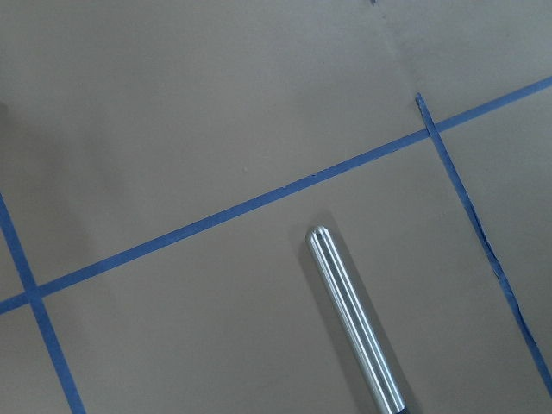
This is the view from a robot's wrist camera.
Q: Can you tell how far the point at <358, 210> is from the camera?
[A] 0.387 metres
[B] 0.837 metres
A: A
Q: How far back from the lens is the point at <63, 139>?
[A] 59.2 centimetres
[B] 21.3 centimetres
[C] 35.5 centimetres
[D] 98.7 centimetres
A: C
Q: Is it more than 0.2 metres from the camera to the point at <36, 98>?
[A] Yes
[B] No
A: A
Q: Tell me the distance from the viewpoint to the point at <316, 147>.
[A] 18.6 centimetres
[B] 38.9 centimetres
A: B
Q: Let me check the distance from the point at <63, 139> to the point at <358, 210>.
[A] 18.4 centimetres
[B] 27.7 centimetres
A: B
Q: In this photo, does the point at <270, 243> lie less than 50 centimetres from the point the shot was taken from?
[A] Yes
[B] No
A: A
